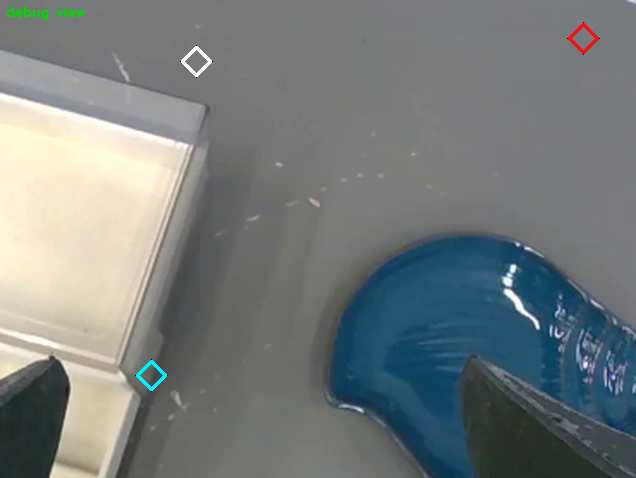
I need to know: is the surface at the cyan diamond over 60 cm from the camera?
No
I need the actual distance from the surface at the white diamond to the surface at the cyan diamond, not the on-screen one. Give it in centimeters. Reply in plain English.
The segment joining the surface at the white diamond and the surface at the cyan diamond has a length of 21.8 cm.
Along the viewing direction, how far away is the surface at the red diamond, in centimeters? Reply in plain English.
As far as I can tell, the surface at the red diamond is 51.8 cm from the camera.
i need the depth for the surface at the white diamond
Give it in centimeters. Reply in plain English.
The camera sees the surface at the white diamond at a depth of 46.5 cm.
